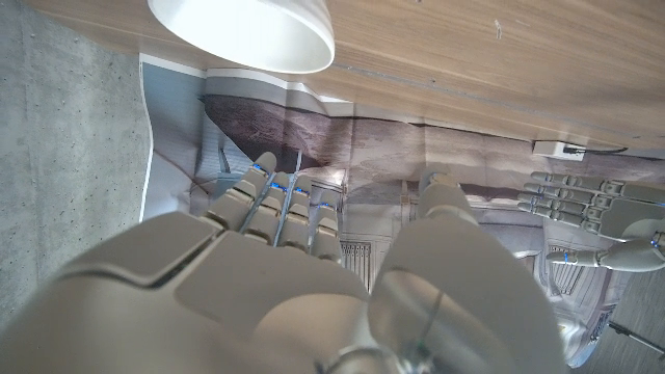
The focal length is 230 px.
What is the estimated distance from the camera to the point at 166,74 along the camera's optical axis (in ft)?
1.761

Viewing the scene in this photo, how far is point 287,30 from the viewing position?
221mm

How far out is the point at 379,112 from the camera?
27.24 inches

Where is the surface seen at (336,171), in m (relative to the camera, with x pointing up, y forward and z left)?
(0.056, 0.681, -0.024)

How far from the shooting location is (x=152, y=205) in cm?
51.1

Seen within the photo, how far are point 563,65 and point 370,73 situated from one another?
25.8cm

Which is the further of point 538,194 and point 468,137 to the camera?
point 468,137

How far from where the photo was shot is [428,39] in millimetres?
277

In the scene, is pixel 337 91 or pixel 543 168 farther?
pixel 543 168

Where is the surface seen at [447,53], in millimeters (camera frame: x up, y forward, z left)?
(168, 301, -156)

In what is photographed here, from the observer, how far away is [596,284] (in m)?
0.913

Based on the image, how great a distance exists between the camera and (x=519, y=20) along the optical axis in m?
0.218

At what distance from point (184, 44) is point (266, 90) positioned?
0.165 m

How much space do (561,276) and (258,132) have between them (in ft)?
3.886

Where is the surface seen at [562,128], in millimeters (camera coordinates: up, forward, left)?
(155, 602, -613)

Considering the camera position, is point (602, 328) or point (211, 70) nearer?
point (211, 70)

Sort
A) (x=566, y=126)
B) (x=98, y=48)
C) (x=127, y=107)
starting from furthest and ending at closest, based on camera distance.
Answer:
(x=127, y=107)
(x=566, y=126)
(x=98, y=48)

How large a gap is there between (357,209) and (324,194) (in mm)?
110

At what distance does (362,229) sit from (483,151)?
1.597 feet

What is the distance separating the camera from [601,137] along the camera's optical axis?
2.106 feet

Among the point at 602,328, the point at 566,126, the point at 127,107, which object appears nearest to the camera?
the point at 566,126

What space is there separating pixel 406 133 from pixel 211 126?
0.552 m

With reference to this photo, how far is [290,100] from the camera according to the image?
0.555 m
